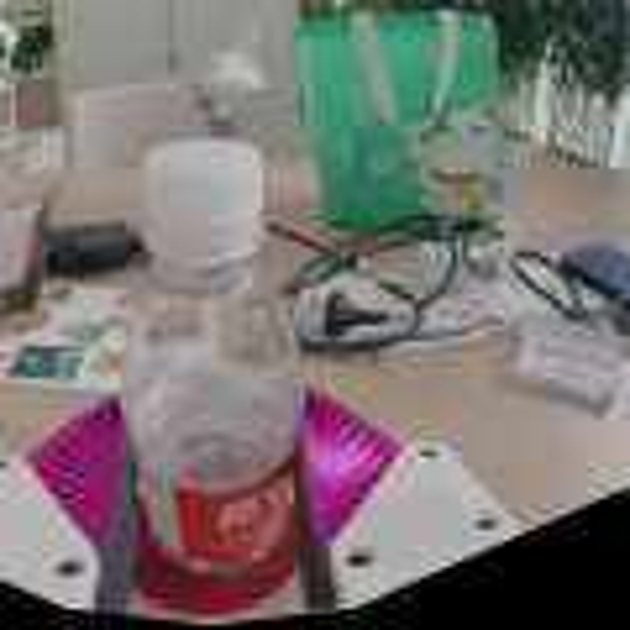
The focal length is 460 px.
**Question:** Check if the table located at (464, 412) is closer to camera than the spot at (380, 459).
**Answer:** No.

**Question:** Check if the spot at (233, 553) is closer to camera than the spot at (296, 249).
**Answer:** Yes.

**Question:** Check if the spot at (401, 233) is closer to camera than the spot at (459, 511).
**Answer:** No.

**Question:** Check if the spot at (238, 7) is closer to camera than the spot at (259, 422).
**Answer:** No.

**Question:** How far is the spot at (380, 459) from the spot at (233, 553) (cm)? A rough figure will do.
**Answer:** 7

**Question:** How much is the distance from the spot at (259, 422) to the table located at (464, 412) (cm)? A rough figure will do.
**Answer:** 19

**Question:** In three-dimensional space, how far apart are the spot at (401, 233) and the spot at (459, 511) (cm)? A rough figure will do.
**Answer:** 43

